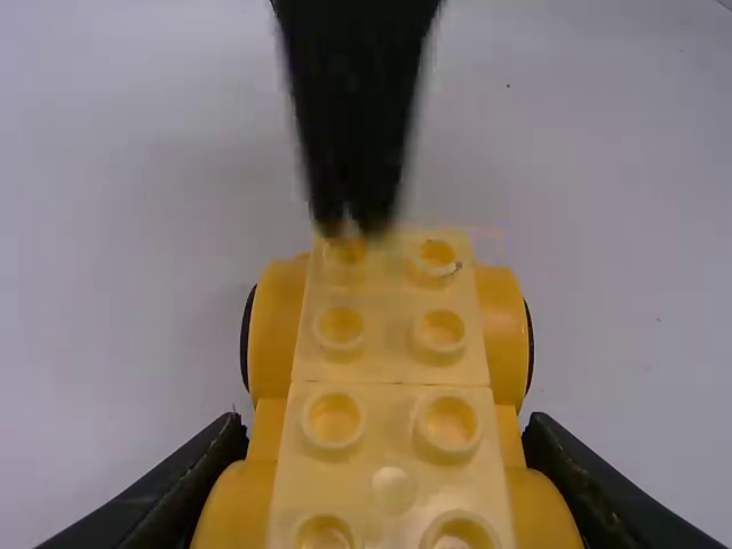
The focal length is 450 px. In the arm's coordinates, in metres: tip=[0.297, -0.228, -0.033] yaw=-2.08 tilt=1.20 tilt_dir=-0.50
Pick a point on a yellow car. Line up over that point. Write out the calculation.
Yellow car: pixel (391, 395)
Going straight down, the gripper lands at: (378, 440)
Gap right in the picture ≈ 0.003 m
Gap up in the picture ≈ -0.006 m, ignoring height (the point only appears above the landing spot because of the viewpoint)
Picture right, in the arm's axes = (cos(yaw), sin(yaw)) = (cos(-2.08), sin(-2.08)) = (-0.487, -0.873)
Picture up, in the arm's axes = (-sin(yaw), cos(yaw)) = (0.873, -0.487)
Move = gap right * picture right + gap up * picture up = 0.003 * (-0.487, -0.873) + (-0.006) * (0.873, -0.487) = (-0.007, 0.000) m
New position = tip + move = (0.297, -0.228) + (-0.007, 0.000) = (0.290, -0.228) m
Length of the move = sqrt((-0.007)^2 + 0.000^2) = 0.007 m
Lined up to begin with (within 0.02 m)? 0.007 < 0.02, so yes
